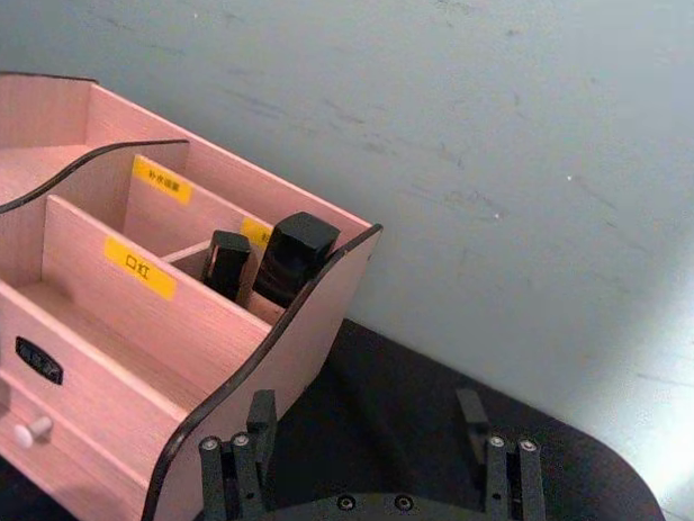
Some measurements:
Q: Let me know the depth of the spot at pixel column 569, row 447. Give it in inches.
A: 15.4 inches, roughly.
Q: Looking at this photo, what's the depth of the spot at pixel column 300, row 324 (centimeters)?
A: It's about 23.2 centimeters away.
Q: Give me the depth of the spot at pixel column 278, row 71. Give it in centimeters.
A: It's about 38.9 centimeters away.
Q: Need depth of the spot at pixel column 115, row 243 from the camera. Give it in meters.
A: Estimated at 0.240 meters.
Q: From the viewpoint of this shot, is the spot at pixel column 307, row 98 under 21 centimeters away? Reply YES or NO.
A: NO
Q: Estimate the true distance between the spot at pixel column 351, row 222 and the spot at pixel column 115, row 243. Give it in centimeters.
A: I'd say 14.6 centimeters.
